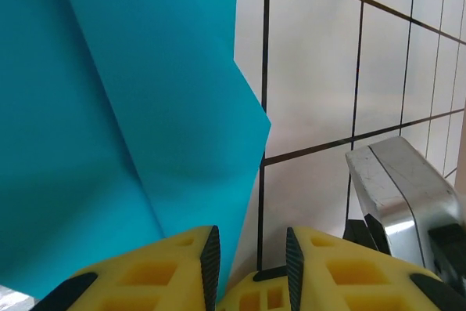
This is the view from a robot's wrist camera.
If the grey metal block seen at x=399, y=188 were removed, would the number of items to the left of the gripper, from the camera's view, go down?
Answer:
no
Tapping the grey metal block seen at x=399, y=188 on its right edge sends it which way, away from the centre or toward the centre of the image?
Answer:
toward the centre
